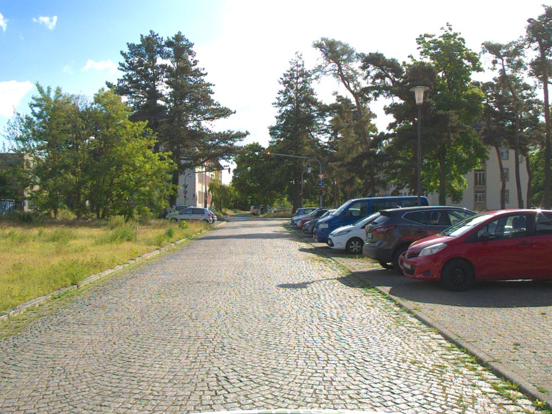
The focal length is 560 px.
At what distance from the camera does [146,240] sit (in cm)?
2215

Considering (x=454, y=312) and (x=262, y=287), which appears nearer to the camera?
(x=454, y=312)

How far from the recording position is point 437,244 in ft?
35.7

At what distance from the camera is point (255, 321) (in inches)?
302

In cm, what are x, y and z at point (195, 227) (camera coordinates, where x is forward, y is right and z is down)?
(3665, -529, 126)

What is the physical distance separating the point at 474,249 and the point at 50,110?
40361mm

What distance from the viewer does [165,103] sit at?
6932 centimetres

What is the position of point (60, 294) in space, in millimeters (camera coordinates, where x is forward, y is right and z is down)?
(10214, -3956, 1523)

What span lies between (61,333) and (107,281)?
17.6 feet

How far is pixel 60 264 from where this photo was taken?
1398cm

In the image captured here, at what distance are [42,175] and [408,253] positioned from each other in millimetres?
34776

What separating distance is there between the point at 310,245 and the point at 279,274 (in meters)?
11.7

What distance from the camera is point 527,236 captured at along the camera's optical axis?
1078 cm

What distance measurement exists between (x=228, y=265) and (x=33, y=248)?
8023 mm

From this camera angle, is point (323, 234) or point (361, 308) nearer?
point (361, 308)

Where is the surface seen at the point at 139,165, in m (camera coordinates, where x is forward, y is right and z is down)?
(42.23, -10.34, -3.01)

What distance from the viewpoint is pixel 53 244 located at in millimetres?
19911

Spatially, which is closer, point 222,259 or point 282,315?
point 282,315

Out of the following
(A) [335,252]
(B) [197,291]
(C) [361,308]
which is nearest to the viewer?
(C) [361,308]

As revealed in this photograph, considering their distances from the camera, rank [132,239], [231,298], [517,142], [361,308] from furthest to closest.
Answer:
[517,142], [132,239], [231,298], [361,308]

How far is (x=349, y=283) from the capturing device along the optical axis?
12.0 metres

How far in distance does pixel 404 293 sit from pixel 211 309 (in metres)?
3.82

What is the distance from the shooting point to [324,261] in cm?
1715
